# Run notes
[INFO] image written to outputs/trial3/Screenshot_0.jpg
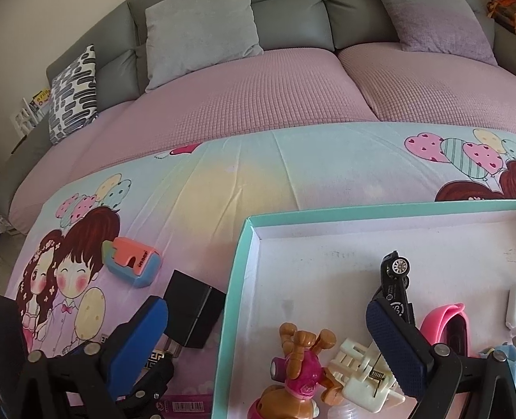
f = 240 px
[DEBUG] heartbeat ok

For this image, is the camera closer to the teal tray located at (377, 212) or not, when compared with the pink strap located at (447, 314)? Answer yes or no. no
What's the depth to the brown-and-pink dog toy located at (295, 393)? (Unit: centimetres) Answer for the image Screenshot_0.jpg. 9.6 cm
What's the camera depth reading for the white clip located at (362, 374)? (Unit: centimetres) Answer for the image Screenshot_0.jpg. 8.7 cm
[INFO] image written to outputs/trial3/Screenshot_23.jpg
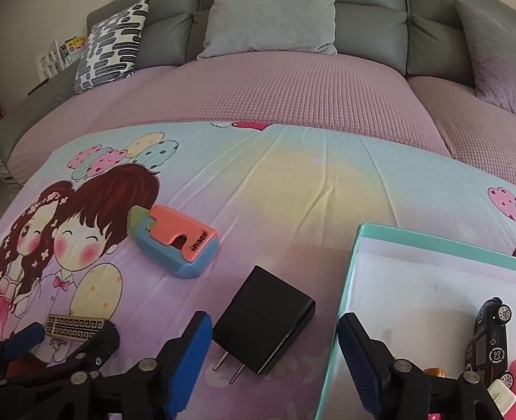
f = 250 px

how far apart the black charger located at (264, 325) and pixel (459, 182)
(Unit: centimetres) 25.5 cm
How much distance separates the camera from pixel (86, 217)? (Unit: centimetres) 23.1 cm
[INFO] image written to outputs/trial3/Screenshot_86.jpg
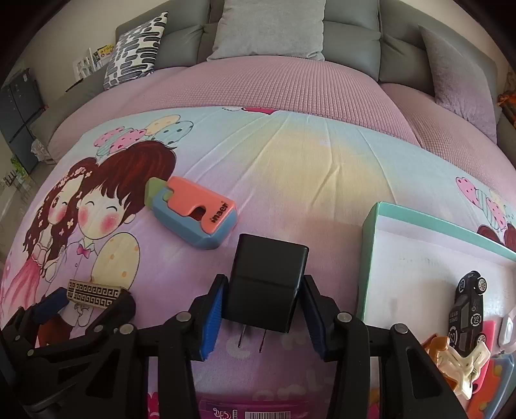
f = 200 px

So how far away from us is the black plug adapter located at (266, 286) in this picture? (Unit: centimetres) 10.5 cm
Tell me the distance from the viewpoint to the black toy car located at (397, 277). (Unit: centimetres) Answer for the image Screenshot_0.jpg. 12.2 cm
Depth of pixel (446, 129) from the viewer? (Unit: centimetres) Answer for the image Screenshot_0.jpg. 23.9 cm
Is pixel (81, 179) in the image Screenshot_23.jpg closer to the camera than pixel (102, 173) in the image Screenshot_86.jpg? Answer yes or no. no
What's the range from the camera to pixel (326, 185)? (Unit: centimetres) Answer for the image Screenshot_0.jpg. 22.5 cm
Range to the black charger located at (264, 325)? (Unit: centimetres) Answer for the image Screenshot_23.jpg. 12.3 cm
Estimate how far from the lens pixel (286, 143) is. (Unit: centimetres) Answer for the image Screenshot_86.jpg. 19.6 cm
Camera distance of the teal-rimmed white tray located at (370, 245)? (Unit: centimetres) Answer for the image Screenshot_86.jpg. 10.8 cm
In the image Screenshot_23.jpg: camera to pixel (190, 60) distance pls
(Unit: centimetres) 85.0 cm
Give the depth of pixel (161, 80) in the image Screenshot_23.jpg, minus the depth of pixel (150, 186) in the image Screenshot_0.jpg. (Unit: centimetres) 27.4 cm
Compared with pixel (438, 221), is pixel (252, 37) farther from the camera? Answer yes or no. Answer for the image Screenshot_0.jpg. yes
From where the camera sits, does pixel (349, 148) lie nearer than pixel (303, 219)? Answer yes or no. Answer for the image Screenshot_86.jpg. no
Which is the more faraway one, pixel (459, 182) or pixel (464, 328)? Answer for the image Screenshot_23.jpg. pixel (459, 182)
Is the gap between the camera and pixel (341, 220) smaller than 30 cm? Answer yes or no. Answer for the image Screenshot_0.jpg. yes
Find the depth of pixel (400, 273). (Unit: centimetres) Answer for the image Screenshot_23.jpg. 15.2 cm
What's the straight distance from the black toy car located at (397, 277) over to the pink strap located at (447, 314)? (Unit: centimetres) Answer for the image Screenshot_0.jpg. 4.3 cm
